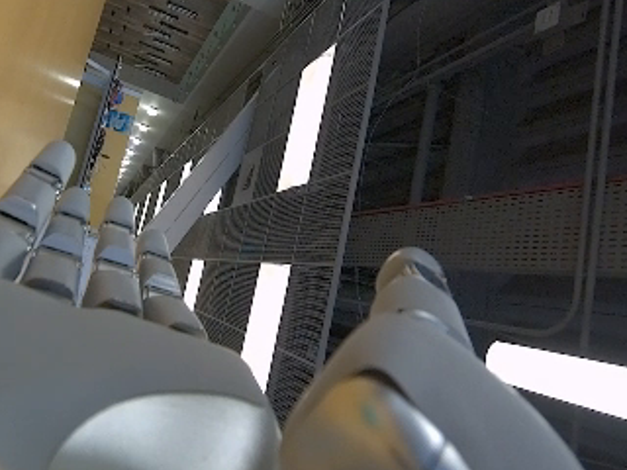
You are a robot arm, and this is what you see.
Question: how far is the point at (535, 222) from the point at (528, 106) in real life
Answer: Looks like 1.94m.

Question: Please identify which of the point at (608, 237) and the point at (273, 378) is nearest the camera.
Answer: The point at (608, 237) sits closer.

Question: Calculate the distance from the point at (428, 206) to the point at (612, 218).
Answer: It's about 0.93m.

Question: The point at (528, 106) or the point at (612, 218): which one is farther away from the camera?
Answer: The point at (528, 106) is deeper.

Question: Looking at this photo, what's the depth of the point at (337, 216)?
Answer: The point at (337, 216) sits about 3.15m away.

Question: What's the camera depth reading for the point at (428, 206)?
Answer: Estimated at 2.78m.

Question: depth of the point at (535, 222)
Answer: The point at (535, 222) sits about 2.20m away.

